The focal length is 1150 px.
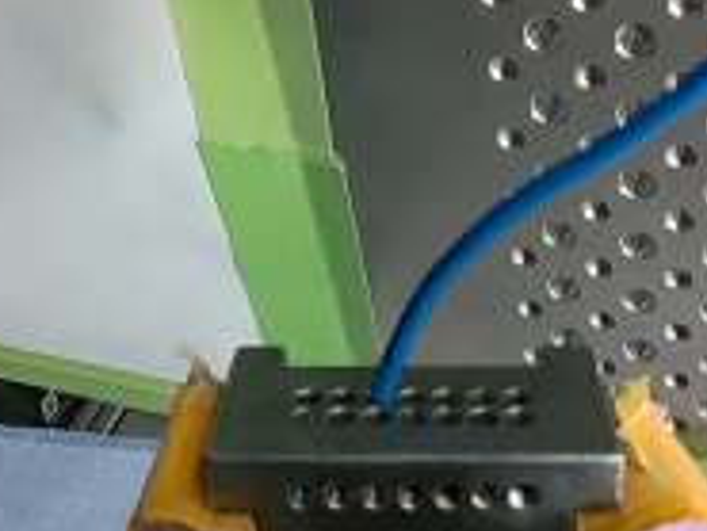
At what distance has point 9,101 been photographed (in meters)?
0.347

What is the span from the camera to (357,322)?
354mm

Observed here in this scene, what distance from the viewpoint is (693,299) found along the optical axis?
294 mm

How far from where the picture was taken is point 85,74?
323 mm

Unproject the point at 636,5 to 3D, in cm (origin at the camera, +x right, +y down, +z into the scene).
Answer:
(5.9, -5.4, 23.9)

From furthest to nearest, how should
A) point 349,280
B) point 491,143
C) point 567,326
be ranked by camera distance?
1. point 349,280
2. point 567,326
3. point 491,143

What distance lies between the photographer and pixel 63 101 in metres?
0.335

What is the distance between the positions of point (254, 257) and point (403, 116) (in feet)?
0.278

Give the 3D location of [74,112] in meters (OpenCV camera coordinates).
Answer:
(-0.081, -0.044, 0.337)

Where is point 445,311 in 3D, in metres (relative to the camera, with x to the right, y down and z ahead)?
(0.027, 0.013, 0.334)

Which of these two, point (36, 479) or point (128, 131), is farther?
point (36, 479)

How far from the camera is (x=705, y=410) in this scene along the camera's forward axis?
327 mm

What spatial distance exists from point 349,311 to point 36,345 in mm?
159

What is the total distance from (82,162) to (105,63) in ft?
0.150

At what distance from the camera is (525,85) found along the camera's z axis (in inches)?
10.42

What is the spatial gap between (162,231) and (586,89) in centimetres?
15.4

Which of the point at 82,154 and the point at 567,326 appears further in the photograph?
the point at 82,154

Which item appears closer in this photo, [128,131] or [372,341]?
[128,131]

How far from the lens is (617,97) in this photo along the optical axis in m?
0.257

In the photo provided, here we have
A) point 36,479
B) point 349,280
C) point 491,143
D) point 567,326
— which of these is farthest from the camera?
point 36,479

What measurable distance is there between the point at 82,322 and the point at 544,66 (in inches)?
8.97

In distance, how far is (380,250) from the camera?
1.068ft

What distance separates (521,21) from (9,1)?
146 millimetres
